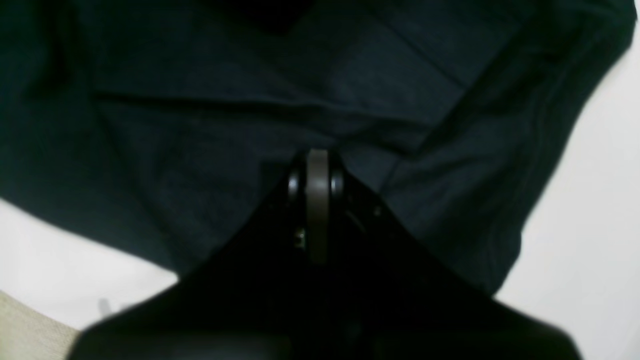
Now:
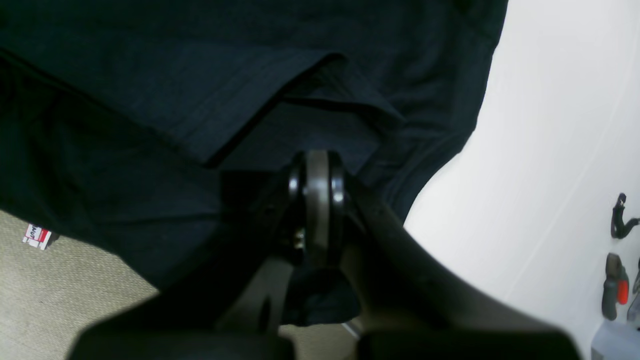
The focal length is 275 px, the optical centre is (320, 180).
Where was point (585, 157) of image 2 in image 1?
out of view
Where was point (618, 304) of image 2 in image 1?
out of view
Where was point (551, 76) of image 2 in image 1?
out of view
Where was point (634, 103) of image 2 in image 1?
out of view
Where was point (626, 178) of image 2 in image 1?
out of view
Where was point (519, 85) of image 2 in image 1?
out of view
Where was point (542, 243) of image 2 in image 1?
out of view
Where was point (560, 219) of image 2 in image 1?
out of view
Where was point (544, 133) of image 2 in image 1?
out of view
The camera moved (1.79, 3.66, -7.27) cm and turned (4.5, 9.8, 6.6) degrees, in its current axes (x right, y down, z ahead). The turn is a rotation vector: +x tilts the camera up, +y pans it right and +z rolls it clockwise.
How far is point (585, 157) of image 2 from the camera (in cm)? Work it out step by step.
Same point in image 1: out of view, so can't triangulate
Depth by eye ≈ 31.9 cm
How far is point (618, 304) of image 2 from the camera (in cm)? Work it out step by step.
Same point in image 1: out of view, so can't triangulate
Depth by eye ≈ 48.4 cm
